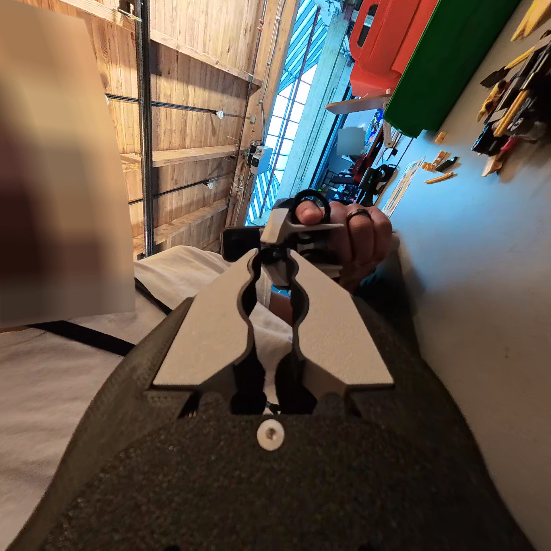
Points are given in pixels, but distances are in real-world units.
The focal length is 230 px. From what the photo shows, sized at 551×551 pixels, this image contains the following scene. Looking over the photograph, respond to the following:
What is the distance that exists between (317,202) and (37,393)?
31.2 centimetres

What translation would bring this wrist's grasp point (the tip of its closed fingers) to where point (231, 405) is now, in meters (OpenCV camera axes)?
(-0.045, 0.151, 0.090)

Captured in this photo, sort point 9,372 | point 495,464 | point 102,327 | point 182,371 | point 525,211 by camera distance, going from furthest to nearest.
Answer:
point 102,327
point 9,372
point 525,211
point 495,464
point 182,371

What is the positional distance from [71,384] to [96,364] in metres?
0.03

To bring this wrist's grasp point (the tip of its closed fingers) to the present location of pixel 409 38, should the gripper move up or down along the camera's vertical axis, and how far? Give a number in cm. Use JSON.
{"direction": "up", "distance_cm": 76.5}

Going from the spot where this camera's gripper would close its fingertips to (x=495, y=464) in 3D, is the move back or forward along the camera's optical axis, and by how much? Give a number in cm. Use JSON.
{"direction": "back", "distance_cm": 5.3}

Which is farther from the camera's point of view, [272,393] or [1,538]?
[272,393]

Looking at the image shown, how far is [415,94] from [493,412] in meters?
0.51

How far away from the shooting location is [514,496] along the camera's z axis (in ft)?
0.29

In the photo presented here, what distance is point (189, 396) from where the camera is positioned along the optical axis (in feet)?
0.20

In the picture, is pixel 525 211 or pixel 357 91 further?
pixel 357 91

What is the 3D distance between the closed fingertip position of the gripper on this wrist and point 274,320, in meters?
0.23

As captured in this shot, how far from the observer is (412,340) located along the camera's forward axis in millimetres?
190

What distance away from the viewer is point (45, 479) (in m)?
0.18

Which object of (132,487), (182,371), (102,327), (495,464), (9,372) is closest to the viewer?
(132,487)

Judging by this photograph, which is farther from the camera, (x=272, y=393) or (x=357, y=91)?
(x=357, y=91)

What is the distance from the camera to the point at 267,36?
4006 millimetres

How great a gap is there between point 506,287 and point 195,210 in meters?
5.29

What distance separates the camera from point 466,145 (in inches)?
11.04

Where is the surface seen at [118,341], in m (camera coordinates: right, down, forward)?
(-0.181, 0.076, 0.267)

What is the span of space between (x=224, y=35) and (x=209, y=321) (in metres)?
4.99

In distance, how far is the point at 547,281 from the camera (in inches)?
4.50

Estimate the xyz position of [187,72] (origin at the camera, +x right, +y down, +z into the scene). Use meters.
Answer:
(-1.223, -2.819, 3.205)

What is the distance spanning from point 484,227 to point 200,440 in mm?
231

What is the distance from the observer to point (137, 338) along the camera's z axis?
0.919 feet

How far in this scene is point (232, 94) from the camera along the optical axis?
13.966 ft

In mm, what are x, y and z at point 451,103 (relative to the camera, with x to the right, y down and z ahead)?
(309, -301, 405)
